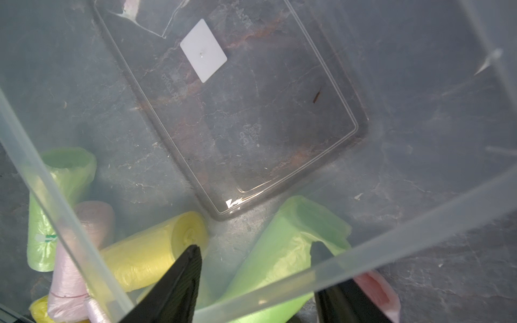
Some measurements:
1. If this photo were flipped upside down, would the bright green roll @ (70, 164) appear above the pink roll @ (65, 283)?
no
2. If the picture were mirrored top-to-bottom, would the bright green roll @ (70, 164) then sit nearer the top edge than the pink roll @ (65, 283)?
no
